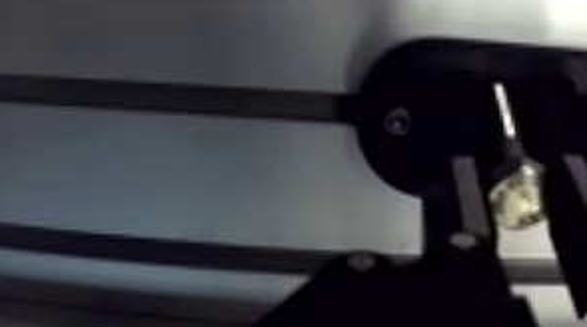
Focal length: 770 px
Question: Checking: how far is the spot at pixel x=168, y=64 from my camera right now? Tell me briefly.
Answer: Roughly 0.216 metres.

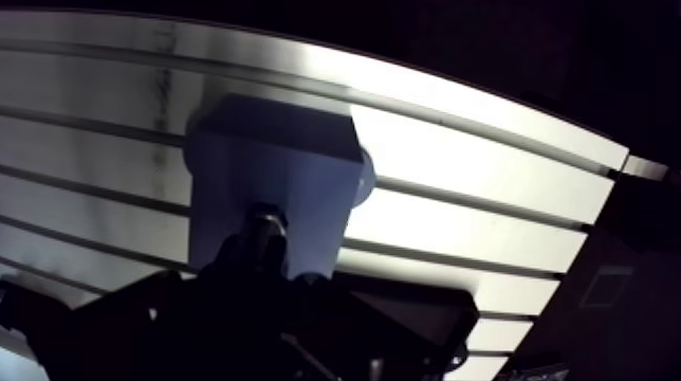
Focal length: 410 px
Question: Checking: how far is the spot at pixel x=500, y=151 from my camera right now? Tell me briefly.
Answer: Roughly 0.252 metres.

